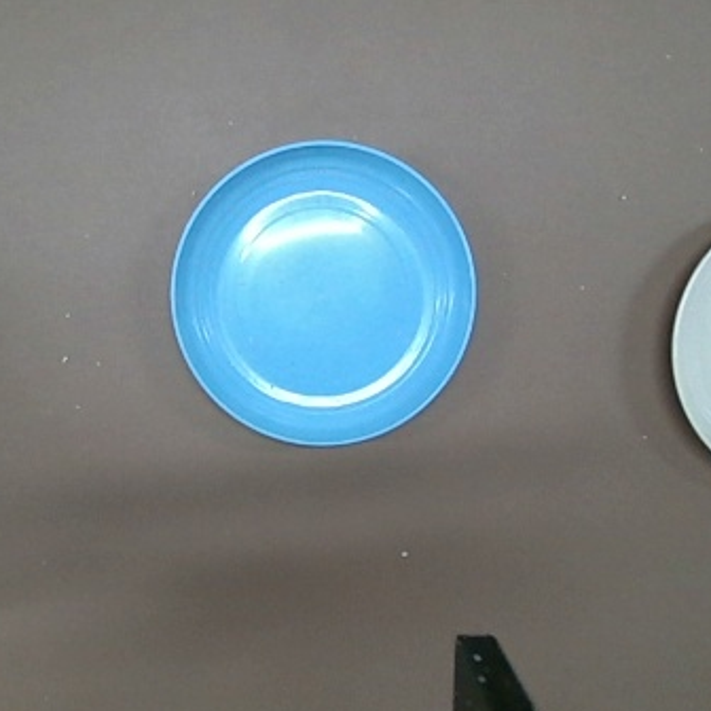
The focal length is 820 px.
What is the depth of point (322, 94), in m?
0.549
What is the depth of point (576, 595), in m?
0.570
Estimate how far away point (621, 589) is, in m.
0.569
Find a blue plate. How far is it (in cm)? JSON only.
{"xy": [324, 282], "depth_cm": 54.7}
